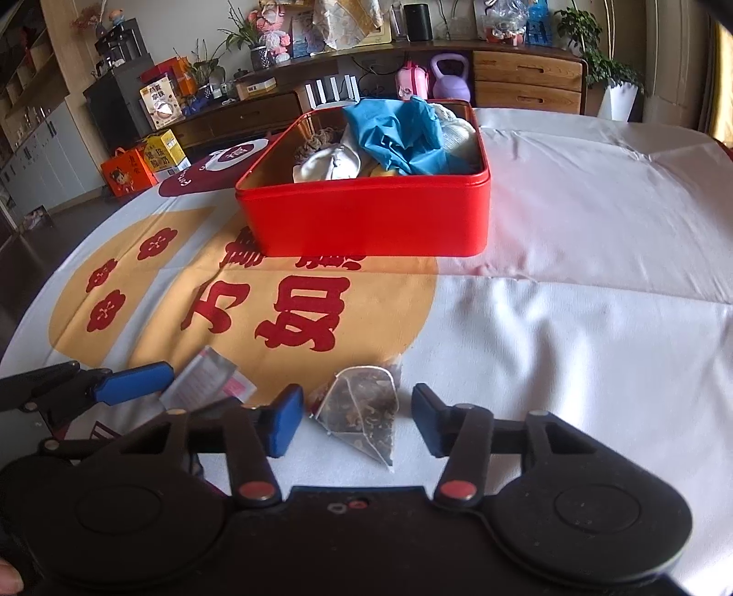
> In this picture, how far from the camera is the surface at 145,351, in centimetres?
around 22 centimetres
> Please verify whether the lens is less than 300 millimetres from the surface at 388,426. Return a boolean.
true
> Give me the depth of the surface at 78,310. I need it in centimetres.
around 28 centimetres
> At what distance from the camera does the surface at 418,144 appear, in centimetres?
around 22 centimetres
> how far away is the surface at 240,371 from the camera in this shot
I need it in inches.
around 8 inches
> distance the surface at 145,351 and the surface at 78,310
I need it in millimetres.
around 161 millimetres
